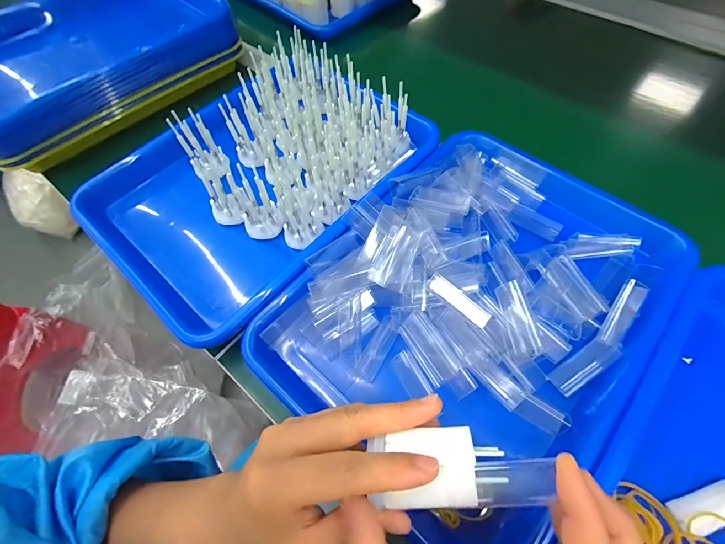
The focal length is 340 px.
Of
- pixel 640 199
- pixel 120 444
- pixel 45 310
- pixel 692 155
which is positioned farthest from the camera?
pixel 640 199

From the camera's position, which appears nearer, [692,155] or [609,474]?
[609,474]

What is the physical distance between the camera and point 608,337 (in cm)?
26.5

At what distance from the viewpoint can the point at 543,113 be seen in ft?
4.62

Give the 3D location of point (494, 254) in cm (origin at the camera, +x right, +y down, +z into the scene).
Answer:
(12.2, -1.7, 31.6)

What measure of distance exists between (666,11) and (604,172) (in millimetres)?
528

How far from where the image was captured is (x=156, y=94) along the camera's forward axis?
404 mm

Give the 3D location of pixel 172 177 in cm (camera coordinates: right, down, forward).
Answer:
(-21.7, -10.8, 38.9)

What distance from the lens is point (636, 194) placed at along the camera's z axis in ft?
4.25

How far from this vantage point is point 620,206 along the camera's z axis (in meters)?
0.32

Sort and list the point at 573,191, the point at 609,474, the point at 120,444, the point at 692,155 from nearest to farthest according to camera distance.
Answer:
the point at 609,474
the point at 120,444
the point at 573,191
the point at 692,155

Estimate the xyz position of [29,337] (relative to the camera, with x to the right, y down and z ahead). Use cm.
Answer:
(-56.9, 11.2, 58.1)

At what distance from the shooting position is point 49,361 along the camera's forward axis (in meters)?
0.64

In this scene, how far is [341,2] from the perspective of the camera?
1.759ft

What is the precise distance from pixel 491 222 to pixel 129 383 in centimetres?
71.0

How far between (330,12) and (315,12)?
47 mm

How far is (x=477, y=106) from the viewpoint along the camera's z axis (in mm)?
1443

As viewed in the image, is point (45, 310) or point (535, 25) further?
point (535, 25)

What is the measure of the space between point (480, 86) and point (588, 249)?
1354 mm

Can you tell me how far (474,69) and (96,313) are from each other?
1502 millimetres

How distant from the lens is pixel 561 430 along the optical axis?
0.817 ft

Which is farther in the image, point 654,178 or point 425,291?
point 654,178

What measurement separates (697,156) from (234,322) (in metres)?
1.59
